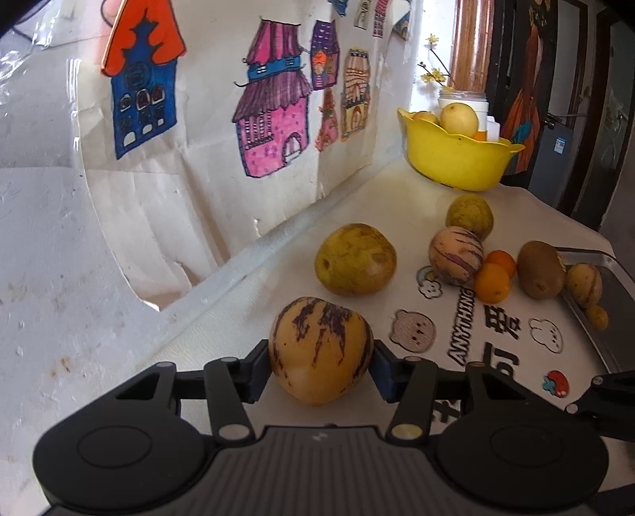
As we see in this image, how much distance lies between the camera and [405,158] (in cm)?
50.0

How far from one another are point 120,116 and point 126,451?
124mm

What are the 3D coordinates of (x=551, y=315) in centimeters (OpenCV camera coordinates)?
(21.9, 3.7, 21.4)

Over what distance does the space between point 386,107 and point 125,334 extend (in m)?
0.433

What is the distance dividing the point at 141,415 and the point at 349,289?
15.2 centimetres

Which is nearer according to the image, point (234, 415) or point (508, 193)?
point (234, 415)

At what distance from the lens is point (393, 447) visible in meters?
0.052

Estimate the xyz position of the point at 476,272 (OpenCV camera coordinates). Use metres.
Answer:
(0.127, -0.003, 0.215)

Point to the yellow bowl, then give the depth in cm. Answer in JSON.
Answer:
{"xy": [456, 166], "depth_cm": 37.8}

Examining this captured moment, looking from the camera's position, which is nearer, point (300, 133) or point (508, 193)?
point (300, 133)

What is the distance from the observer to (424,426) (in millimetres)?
60

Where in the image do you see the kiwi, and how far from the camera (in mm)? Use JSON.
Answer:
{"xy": [541, 270], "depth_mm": 208}

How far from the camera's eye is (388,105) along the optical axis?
387 mm

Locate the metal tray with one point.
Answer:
[620,324]

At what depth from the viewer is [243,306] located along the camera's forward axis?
0.199 meters

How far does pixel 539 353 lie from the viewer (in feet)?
0.592

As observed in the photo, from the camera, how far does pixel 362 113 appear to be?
0.968ft

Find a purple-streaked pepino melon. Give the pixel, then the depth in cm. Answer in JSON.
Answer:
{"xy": [320, 349], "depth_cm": 12.2}

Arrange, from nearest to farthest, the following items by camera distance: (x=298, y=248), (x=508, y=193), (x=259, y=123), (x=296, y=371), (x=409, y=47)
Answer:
(x=296, y=371) < (x=259, y=123) < (x=298, y=248) < (x=409, y=47) < (x=508, y=193)

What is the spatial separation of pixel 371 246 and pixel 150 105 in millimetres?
152

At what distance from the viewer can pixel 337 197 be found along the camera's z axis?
327 millimetres
